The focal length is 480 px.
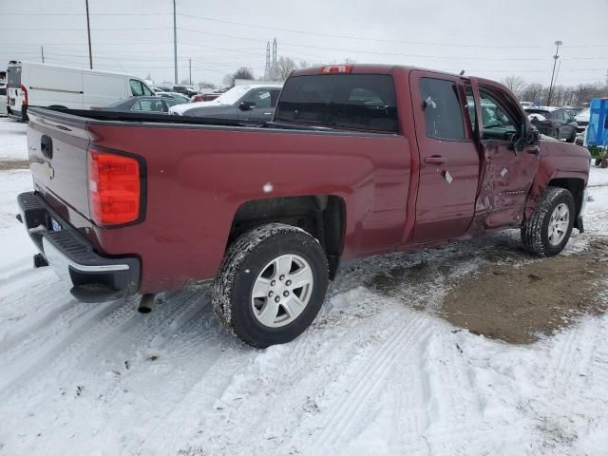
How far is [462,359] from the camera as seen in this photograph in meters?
3.04

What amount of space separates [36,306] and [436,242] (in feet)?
10.5

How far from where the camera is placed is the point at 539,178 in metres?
4.88

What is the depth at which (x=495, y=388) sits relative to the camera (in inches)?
107

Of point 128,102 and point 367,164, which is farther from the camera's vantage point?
point 128,102

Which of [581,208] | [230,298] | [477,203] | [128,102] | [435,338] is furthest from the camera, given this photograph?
[128,102]

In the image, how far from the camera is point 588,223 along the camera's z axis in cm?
698

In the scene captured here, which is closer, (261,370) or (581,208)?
(261,370)

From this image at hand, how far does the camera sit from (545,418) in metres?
2.50

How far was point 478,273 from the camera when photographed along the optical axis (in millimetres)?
4762

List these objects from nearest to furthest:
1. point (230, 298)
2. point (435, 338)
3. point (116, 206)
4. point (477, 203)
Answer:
point (116, 206), point (230, 298), point (435, 338), point (477, 203)

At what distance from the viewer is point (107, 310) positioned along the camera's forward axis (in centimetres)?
354

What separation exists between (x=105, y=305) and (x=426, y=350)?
235 centimetres

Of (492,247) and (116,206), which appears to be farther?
(492,247)

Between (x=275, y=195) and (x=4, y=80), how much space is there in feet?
99.4

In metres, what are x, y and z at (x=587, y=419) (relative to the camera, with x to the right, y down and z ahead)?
(1.48, 1.00, 2.51)

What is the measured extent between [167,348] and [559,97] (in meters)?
86.9

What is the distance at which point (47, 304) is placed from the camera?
11.8 feet

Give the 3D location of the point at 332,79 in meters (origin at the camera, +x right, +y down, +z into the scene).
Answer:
(0.25, -1.29, 4.18)

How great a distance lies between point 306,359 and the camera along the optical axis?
2984 millimetres

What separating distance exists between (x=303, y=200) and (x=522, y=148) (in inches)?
99.0

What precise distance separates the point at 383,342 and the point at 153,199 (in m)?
1.79

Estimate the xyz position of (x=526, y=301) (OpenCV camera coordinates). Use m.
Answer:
(1.89, 0.62, 4.07)
